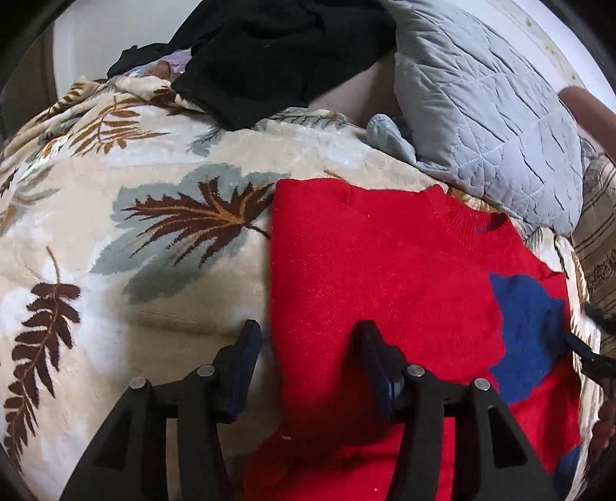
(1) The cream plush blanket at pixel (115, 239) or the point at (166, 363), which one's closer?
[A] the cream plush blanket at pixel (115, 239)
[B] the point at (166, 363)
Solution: B
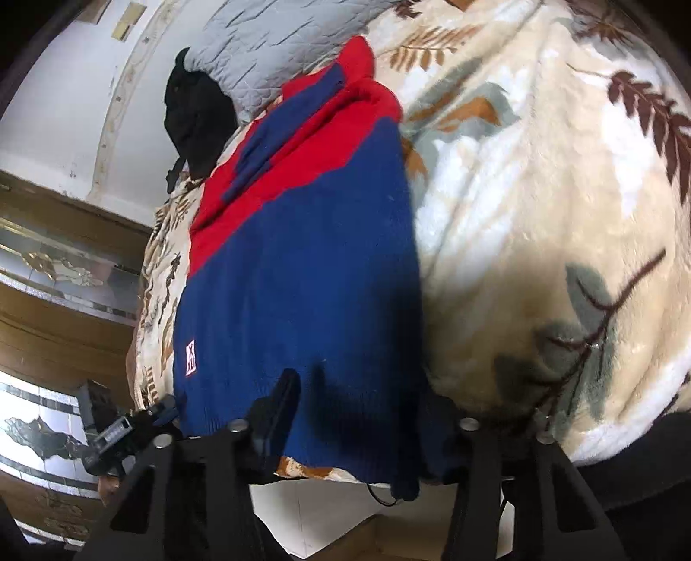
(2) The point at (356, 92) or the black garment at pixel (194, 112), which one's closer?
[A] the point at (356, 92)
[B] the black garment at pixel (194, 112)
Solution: A
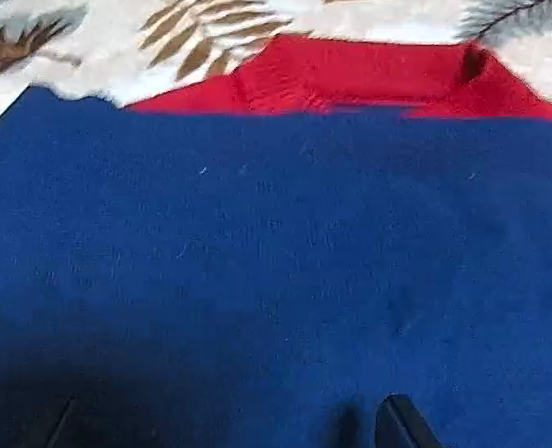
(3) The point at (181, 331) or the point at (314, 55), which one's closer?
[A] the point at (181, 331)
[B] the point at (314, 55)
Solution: A
